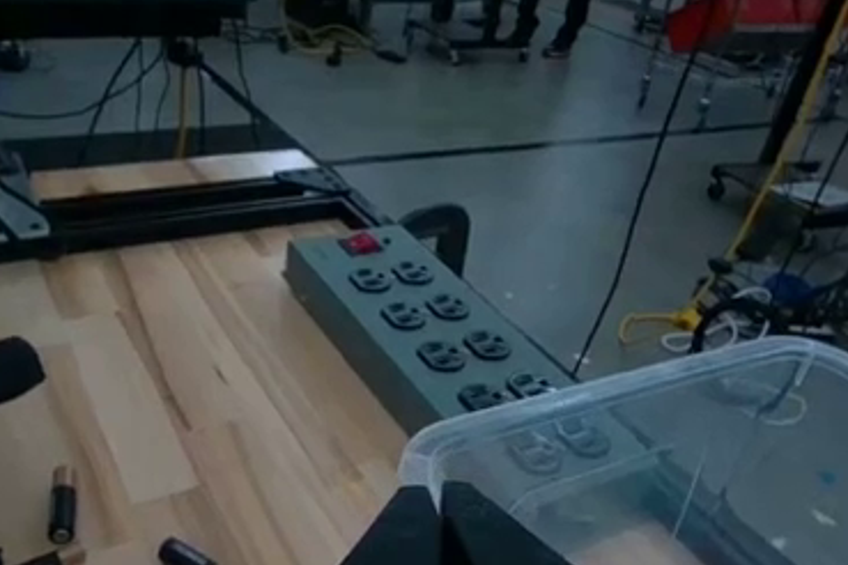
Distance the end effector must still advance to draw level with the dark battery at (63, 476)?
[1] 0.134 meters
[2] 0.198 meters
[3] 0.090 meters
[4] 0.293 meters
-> [4]
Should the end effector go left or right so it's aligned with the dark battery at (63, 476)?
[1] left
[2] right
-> [1]
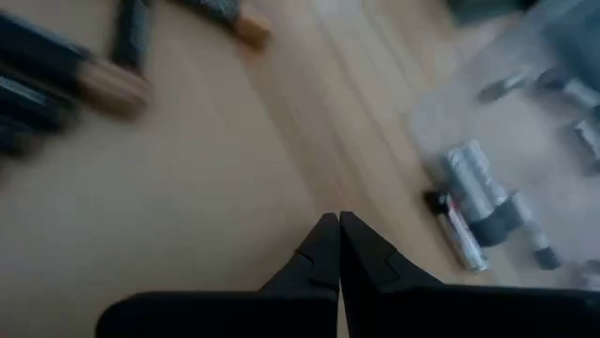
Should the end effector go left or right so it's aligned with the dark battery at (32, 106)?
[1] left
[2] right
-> [1]
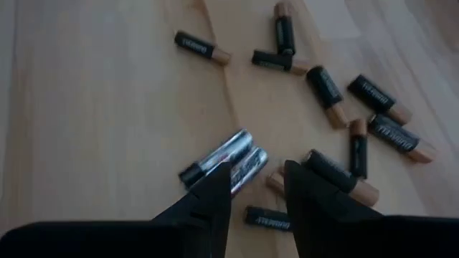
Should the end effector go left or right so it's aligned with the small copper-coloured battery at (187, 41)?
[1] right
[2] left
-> [2]
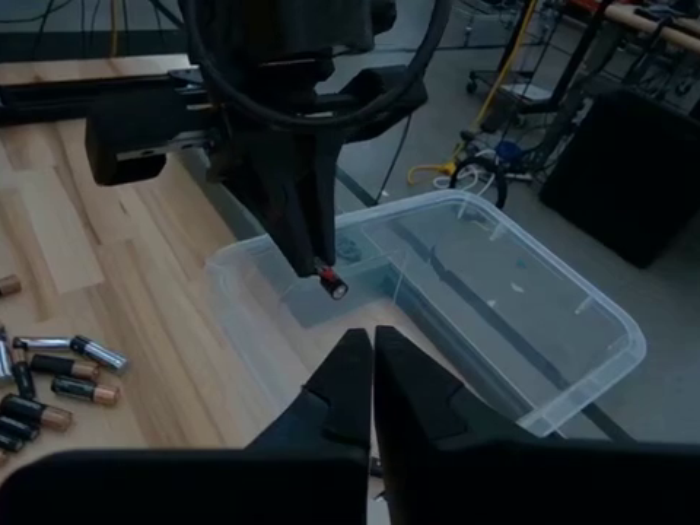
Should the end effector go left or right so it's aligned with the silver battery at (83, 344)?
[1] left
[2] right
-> [1]
